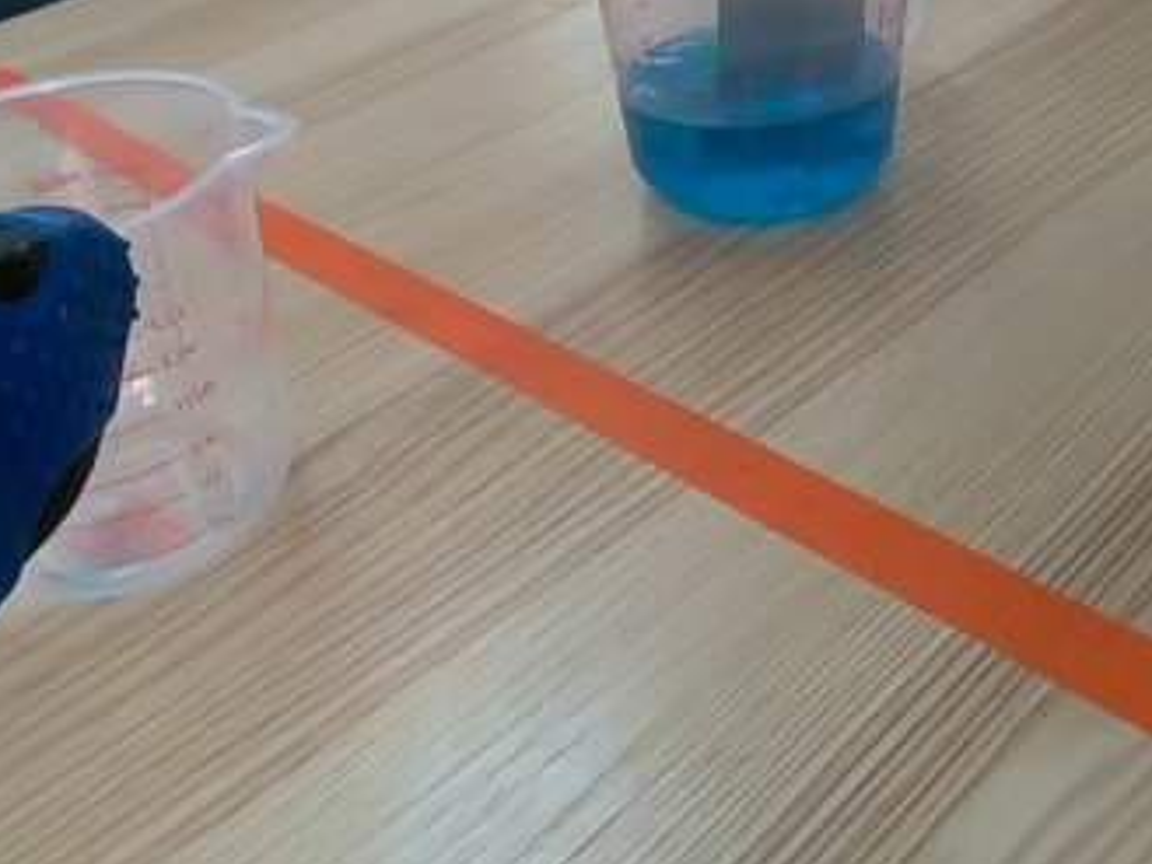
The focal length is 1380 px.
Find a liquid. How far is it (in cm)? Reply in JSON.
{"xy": [772, 155], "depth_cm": 36.5}
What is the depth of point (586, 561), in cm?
27.9
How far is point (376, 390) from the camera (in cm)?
34.1
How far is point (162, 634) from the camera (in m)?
0.275
